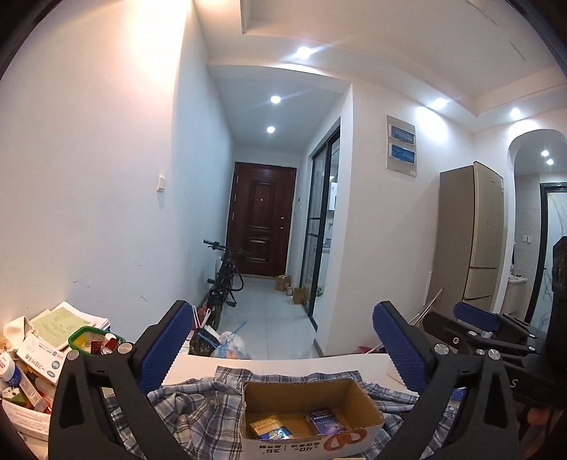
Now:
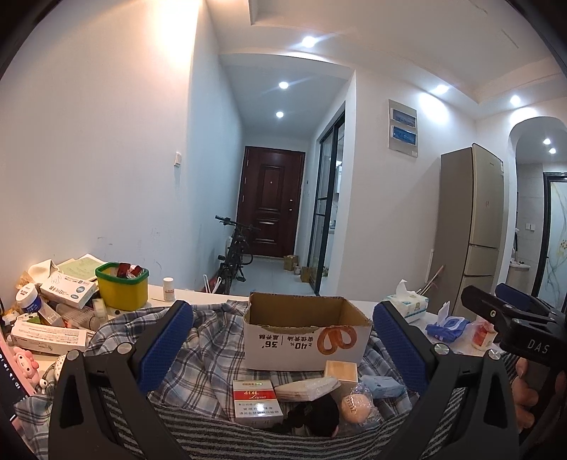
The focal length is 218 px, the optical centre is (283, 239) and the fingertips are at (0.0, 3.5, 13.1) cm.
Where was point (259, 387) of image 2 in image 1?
out of view
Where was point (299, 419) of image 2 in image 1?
out of view
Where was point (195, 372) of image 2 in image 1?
out of view
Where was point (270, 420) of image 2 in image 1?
out of view
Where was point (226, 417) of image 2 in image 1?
out of view
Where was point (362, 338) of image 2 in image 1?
[372, 433]
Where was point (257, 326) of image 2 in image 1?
[256, 441]
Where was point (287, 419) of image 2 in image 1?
out of view
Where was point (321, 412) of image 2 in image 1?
out of view
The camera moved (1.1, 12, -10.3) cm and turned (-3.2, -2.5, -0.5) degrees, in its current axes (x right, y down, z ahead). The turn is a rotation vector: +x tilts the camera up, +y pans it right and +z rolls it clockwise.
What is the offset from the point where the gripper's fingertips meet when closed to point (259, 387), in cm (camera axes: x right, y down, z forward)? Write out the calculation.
Same point in image 1: out of view, so can't triangulate
Depth by eye ≈ 24.8 cm
Right of the camera ≈ -3.3 cm
Down from the camera ≈ 20.5 cm
Offset = (right, down, depth) − fingertips = (-3.3, 20.5, 24.8) − (0.0, 3.5, 13.1) = (-3.3, 17.0, 11.7) cm
Between the fingers? no
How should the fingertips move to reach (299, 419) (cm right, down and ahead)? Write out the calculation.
Same point in image 1: out of view, so can't triangulate
Depth by eye ≈ 19.5 cm
Right of the camera ≈ 2.0 cm
Down from the camera ≈ 21.8 cm
Offset = (right, down, depth) − fingertips = (2.0, 21.8, 19.5) − (0.0, 3.5, 13.1) = (2.0, 18.3, 6.4) cm
Between the fingers? no
